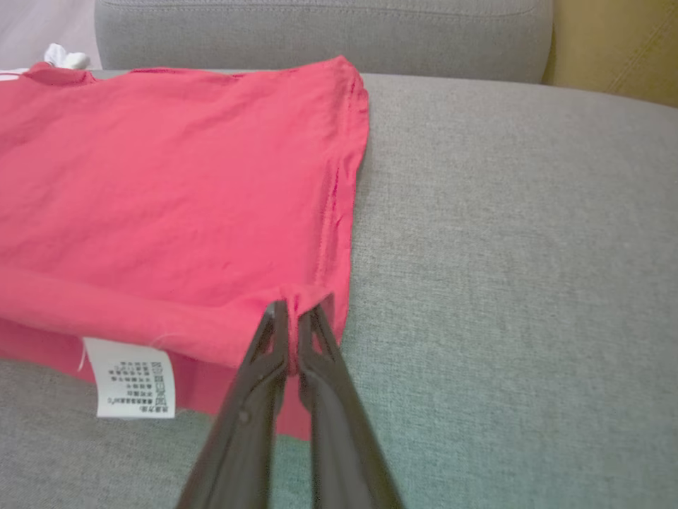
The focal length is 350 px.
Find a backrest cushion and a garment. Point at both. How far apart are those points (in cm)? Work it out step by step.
Backrest cushion: at (323, 32), depth: about 36.8 cm
Garment: at (105, 191), depth: about 20.5 cm
Difference across the image: about 25.9 cm
Depth difference = 36.8 - 20.5 = 16.3 cm
Straight-line distance = sqrt(difference across the image^2 + depth difference^2) = sqrt(25.9^2 + 16.3^2) = 30.6 cm
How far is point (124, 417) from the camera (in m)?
0.14
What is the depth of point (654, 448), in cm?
13.9
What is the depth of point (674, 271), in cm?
17.2
